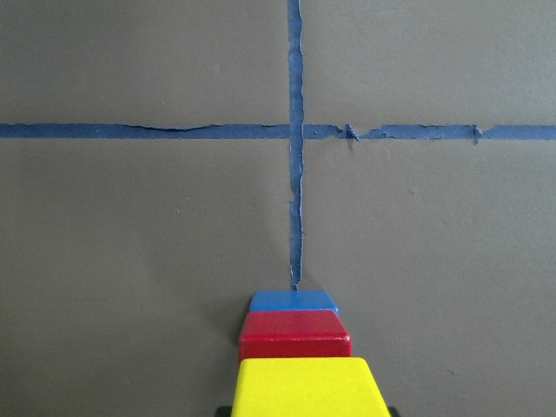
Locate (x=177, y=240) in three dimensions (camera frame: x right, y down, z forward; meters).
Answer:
(-0.068, 0.020, 0.274)

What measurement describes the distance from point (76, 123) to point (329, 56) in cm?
17.8

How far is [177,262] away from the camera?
0.273 meters

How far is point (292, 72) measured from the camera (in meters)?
0.277

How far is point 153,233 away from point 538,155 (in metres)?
0.272

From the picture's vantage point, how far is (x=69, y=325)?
10.66 inches

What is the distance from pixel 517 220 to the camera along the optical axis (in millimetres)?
281

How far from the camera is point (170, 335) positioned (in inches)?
10.74

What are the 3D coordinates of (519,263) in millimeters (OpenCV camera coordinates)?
(168, 37, 281)

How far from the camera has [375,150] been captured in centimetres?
27.8

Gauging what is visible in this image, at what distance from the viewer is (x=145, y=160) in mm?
273

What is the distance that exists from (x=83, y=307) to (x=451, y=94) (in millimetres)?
291

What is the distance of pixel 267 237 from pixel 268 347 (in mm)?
106

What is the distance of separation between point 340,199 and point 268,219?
0.052 metres

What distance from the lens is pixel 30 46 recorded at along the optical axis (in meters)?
0.271

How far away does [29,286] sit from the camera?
10.63 inches

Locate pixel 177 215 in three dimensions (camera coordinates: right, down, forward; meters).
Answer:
(-0.068, 0.003, 0.274)

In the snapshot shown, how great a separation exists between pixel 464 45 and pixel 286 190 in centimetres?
16.1
